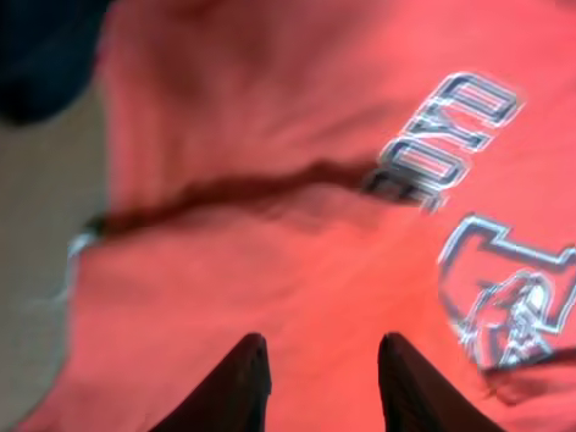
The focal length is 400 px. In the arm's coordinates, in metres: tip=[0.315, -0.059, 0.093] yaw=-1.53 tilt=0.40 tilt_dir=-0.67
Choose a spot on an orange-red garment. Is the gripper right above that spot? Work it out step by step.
Orange-red garment: pixel (267, 84)
Where the gripper would land: (266, 252)
Error right in the picture ~ 0.002 m
Error up in the picture ~ 0.078 m
Picture right, in the arm's axes = (cos(yaw), sin(yaw)) = (cos(-1.53), sin(-1.53)) = (0.041, -0.999)
Picture up, in the arm's axes = (-sin(yaw), cos(yaw)) = (0.999, 0.041)
Move = error right * picture right + error up * picture up = 0.002 * (0.041, -0.999) + 0.078 * (0.999, 0.041) = (0.078, 0.001) m
Target = tip + move = (0.315, -0.059) + (0.078, 0.001) = (0.393, -0.058) m
Length of the move = sqrt(0.078**2 + 0.001**2) = 0.078 m
Lined up (within 0.02 m)? 0.078 >= 0.02, so no
